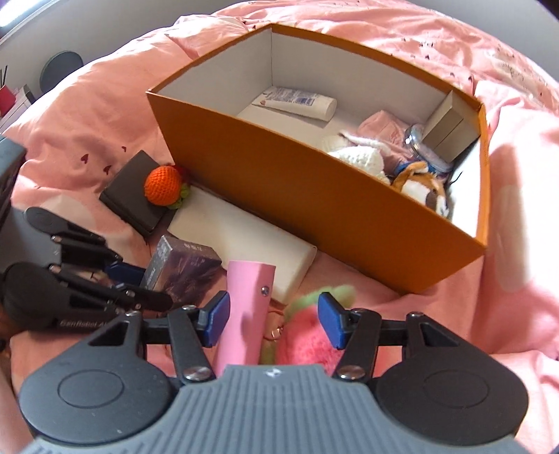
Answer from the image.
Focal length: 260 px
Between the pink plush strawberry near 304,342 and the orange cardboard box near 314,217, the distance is 10 centimeters.
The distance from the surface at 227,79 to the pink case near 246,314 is 28 centimeters.
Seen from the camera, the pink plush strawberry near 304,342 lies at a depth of 16 centimeters.
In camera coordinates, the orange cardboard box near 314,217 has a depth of 21 centimeters.
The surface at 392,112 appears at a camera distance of 29 centimeters.
